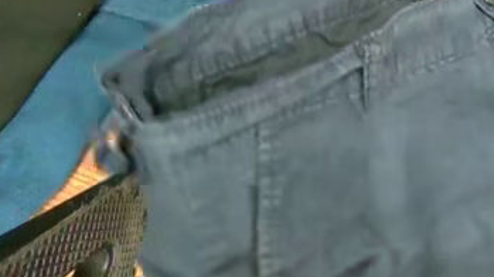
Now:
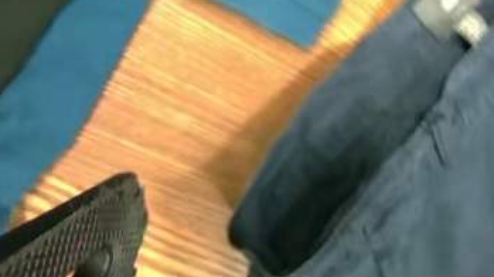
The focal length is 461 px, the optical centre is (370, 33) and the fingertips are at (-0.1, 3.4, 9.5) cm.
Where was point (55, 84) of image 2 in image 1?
[50, 126]
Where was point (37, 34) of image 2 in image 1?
[34, 78]
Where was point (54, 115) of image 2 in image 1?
[46, 158]
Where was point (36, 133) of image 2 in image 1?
[28, 177]
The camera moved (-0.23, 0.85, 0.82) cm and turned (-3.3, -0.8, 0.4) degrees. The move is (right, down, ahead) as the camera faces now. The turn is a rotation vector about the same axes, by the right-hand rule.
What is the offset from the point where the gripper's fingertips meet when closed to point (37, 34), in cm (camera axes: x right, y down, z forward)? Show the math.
In image 1: (34, 78)
Lens distortion: small
Without the rotation = (34, 78) rotated by (3.3, 0.8, -0.4) degrees = (45, 53)
Parallax in y = 53 - 34 = 19 px
Pixels from centre = 53 - 33 = 20 px
Depth = (focal length × move down - pixels from centre × move ahead) / parallax = (461 × 0.85 - 20 × 0.82) / 19 = (391.85 - 16.4) / 19 = 375.45 / 19 = 19.8 cm
Right of the camera ≈ -14.5 cm
Down from the camera ≈ 0.0 cm
Offset = (right, down, depth) - fingertips = (-14.5, 0.0, 19.8) - (-0.1, 3.4, 9.5) = (-14.4, -3.4, 10.3) cm
Between the fingers? no
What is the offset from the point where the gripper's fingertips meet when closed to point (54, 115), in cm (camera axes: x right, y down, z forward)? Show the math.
In image 1: (46, 158)
Lens distortion: small
Without the rotation = (46, 158) rotated by (3.3, 0.8, -0.4) degrees = (61, 131)
Parallax in y = 131 - 115 = 16 px
Pixels from centre = 131 - 33 = 98 px
Depth = (focal length × move down - pixels from centre × move ahead) / parallax = (461 × 0.85 - 98 × 0.82) / 16 = (391.85 - 80.36) / 16 = 311.49 / 16 = 19.5 cm
Right of the camera = (x - centre x) × depth / focal length = (54 - 370) × 19.5 / 461 = -13.4 cm
Down from the camera = (y - centre y) × depth / focal length = (115 - 33) × 19.5 / 461 = 3.5 cm
Offset = (right, down, depth) - fingertips = (-13.4, 3.5, 19.5) - (-0.1, 3.4, 9.5) = (-13.3, 0.1, 10.0) cm
Between the fingers? no
